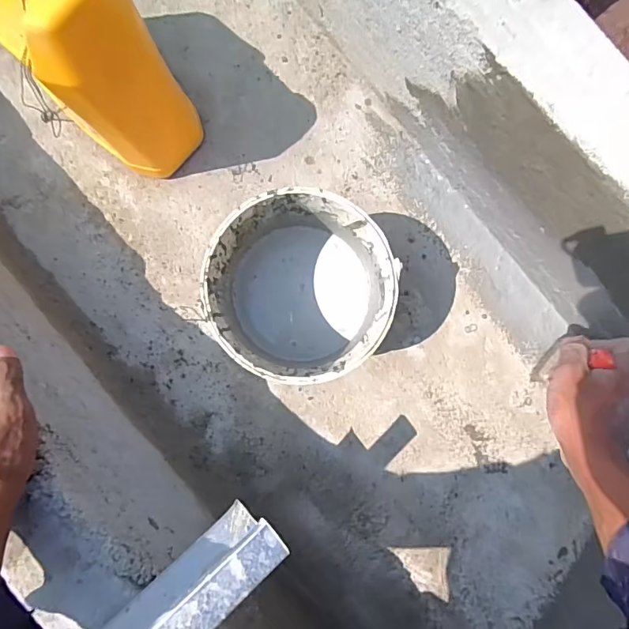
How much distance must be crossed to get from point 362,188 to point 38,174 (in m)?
0.424

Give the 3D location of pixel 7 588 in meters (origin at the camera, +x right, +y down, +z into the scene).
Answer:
(-0.248, 0.221, 0.371)

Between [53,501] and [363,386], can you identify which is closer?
[53,501]

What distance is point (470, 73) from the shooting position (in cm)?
42.4

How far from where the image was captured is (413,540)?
612 mm

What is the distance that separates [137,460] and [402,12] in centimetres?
52.5

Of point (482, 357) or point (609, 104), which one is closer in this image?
point (609, 104)

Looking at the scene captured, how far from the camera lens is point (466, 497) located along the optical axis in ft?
2.012

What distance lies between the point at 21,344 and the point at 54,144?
11.21 inches

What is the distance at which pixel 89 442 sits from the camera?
1.478ft

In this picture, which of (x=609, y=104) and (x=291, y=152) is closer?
(x=609, y=104)

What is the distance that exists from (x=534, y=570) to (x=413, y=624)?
17.7 cm

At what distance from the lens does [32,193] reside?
599mm

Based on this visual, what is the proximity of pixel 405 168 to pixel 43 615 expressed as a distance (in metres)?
0.604

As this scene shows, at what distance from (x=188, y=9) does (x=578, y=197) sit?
1.738 feet

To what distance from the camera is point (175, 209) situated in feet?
1.990

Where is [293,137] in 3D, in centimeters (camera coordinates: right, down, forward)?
(-2.8, -23.5, 60.9)

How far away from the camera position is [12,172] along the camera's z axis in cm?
59.8

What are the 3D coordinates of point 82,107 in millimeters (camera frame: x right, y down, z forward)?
(-204, -181, 403)

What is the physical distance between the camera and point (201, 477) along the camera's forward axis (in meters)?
0.597

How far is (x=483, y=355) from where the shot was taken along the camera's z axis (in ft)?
2.019
